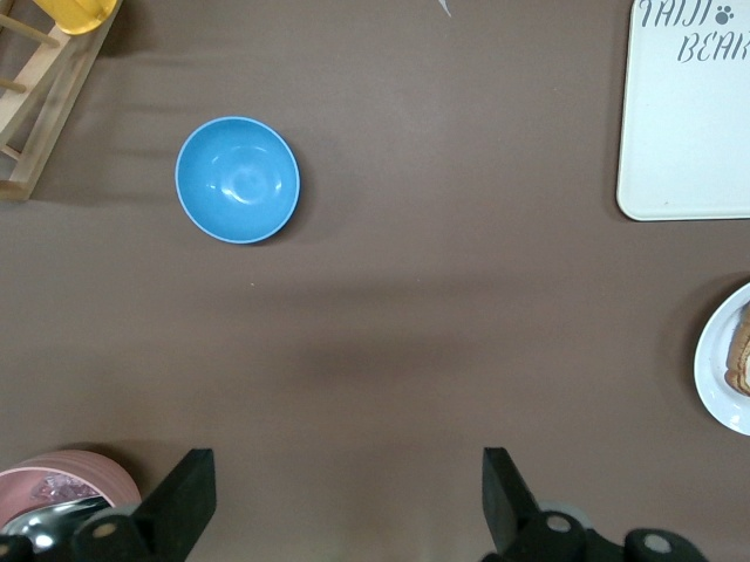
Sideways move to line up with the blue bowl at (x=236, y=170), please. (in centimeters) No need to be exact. 15 centimeters to the left
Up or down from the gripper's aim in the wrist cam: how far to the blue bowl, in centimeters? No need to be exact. 16 centimeters up
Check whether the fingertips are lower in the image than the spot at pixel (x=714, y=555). no
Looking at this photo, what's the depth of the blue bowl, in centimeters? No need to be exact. roughly 52 centimeters
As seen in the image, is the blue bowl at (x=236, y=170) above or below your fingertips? above
